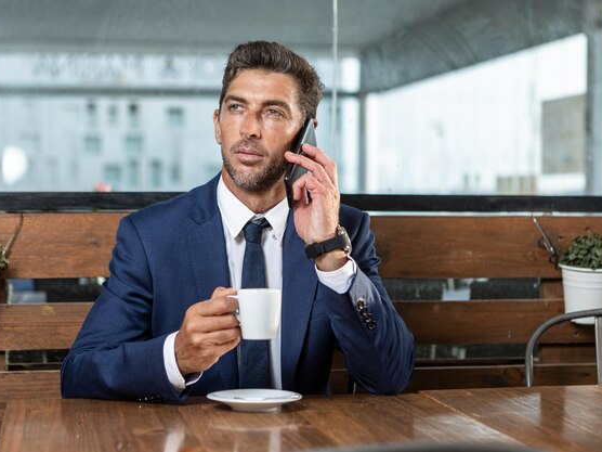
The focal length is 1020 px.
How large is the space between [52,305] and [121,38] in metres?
0.88

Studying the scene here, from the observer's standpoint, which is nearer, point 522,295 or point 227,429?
point 227,429

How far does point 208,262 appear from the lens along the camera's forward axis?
7.43 ft

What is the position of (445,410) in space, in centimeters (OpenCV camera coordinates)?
(26, 33, 184)

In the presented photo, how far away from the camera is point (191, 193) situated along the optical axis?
7.83 ft

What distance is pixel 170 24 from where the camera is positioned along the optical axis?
3.28m

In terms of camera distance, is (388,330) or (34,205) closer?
(388,330)

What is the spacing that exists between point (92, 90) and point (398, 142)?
1017mm

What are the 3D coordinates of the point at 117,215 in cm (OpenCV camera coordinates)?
(-53, -3, 298)

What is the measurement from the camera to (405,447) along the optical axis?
1.00 m

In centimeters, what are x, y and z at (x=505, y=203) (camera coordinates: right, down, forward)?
(67, -7, 335)

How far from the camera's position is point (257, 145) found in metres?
2.32

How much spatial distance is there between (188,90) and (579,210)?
4.41 feet

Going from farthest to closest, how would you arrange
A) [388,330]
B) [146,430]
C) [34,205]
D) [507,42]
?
[507,42] → [34,205] → [388,330] → [146,430]

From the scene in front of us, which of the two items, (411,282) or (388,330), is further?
(411,282)

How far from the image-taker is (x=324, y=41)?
3378 mm

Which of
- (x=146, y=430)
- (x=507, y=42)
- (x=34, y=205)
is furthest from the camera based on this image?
(x=507, y=42)

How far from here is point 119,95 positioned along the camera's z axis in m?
3.23

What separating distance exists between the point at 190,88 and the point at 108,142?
317mm

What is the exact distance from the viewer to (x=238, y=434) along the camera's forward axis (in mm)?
1616

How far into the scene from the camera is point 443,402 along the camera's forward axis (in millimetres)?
1911

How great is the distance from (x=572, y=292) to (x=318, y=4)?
125cm

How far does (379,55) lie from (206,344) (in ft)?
6.10
